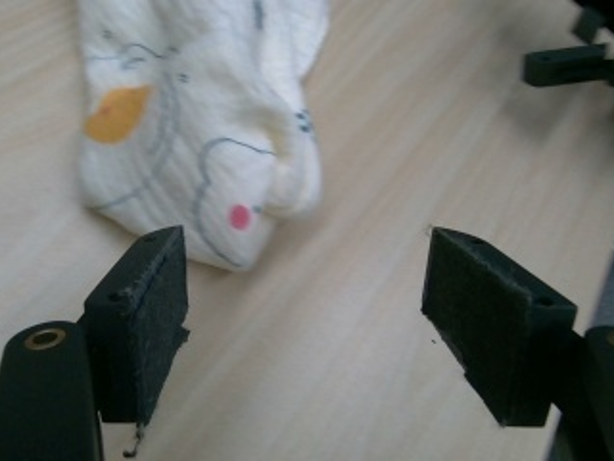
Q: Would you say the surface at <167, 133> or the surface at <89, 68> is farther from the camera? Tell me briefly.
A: Looks like the surface at <89, 68>.
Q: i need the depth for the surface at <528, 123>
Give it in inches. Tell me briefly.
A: Maybe 11.3 in.
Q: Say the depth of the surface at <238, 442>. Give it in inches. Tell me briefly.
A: Around 6.0 in.
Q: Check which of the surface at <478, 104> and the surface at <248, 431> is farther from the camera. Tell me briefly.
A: The surface at <478, 104>, by depth.
